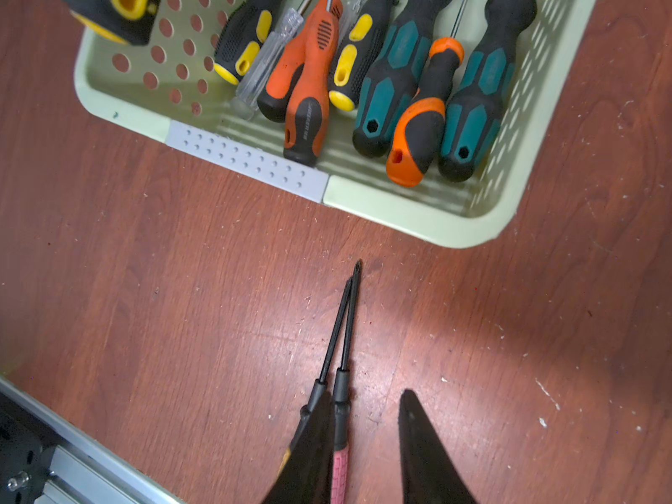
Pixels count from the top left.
Operator: How far must the fingertips go to be at the pink-handled screwdriver located at [342, 467] (cm)? A rough figure will do. Don't use digits.
Robot: Ten centimetres
